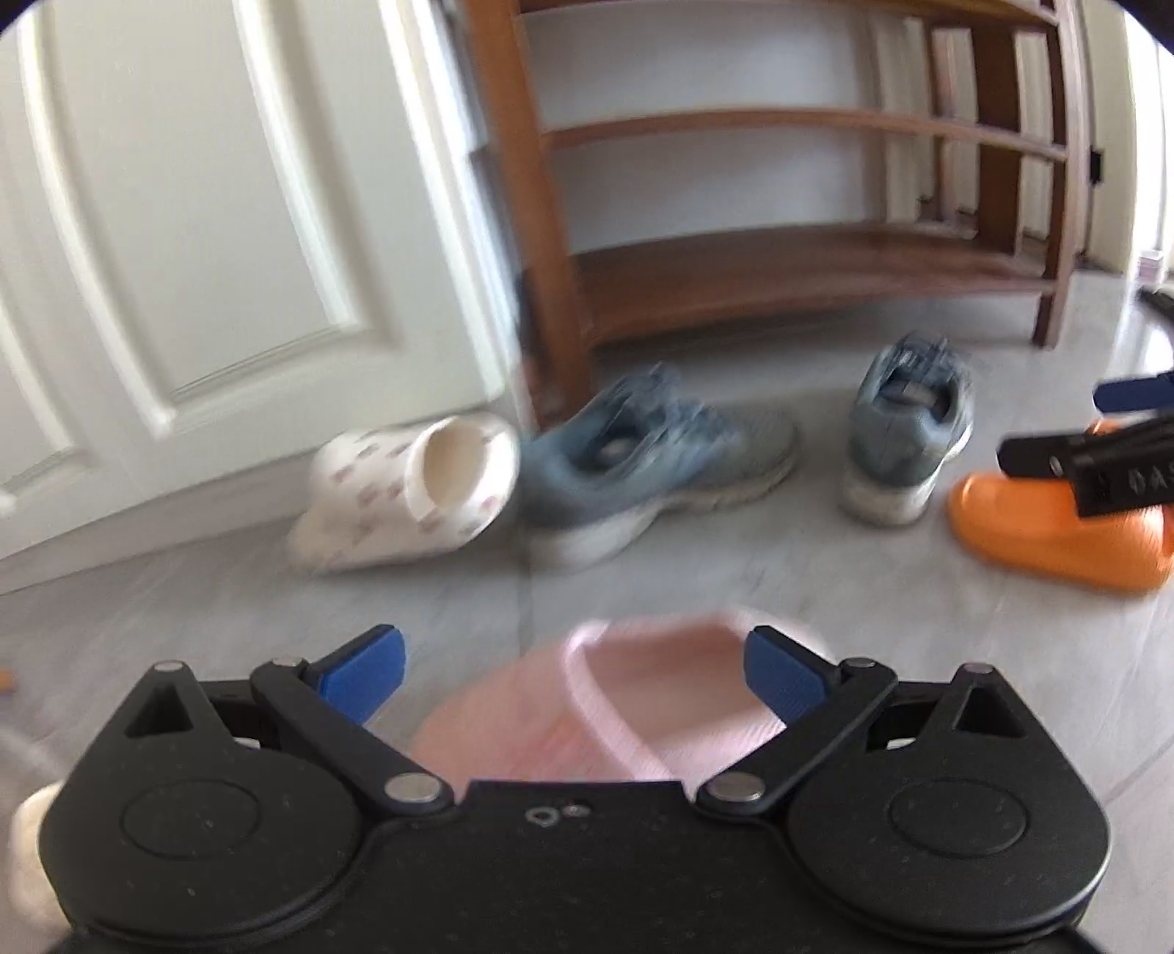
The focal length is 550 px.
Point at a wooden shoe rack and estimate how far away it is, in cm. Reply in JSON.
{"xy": [601, 296], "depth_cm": 54.9}
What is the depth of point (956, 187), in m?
0.600
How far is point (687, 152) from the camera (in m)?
0.629
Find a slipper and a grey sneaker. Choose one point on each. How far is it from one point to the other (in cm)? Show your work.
Slipper: at (409, 492), depth ≈ 34.4 cm
Grey sneaker: at (902, 461), depth ≈ 33.3 cm
Difference across the image ≈ 33.7 cm
Depth difference = 34.4 - 33.3 = 1.1 cm
Straight-line distance = sqrt(difference across the image^2 + depth difference^2) = sqrt(33.7^2 + 1.1^2) = 33.7 cm
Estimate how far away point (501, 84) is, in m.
0.330
